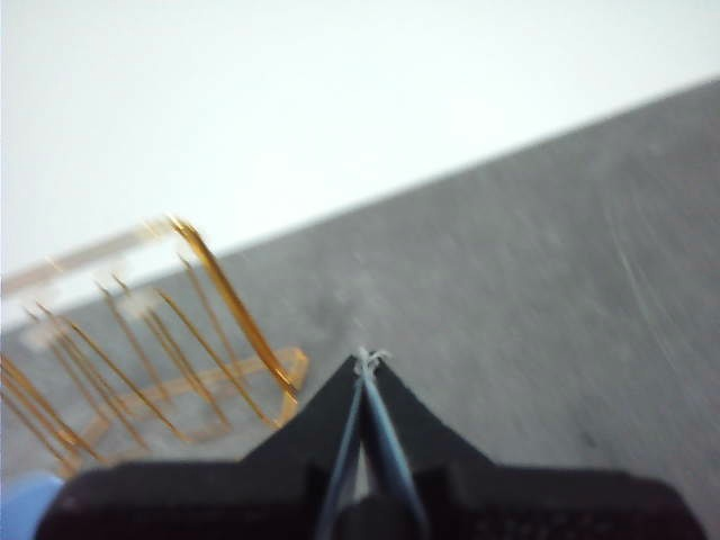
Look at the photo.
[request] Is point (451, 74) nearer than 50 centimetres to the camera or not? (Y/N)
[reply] N
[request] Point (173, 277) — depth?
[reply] roughly 82.1 centimetres
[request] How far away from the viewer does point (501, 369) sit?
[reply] roughly 36.5 centimetres
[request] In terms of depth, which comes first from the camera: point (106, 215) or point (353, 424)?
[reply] point (353, 424)
